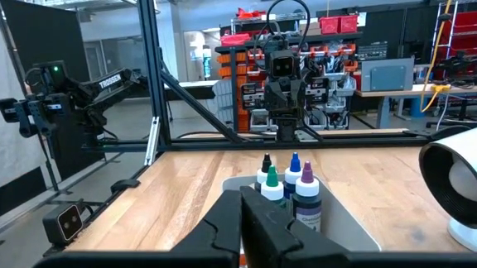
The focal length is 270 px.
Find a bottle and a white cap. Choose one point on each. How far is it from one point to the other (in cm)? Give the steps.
Bottle: pixel (306, 201), depth: about 32.5 cm
White cap: pixel (272, 191), depth: about 32.2 cm
Gap across the image: about 4.5 cm
Depth gap = 32.5 - 32.2 = 0.3 cm
Straight-line distance = sqrt(gap across the image^2 + depth gap^2) = sqrt(4.5^2 + 0.3^2) = 4.5 cm
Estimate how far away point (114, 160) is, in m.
3.287
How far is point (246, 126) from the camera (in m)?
2.695
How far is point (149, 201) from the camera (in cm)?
52.0
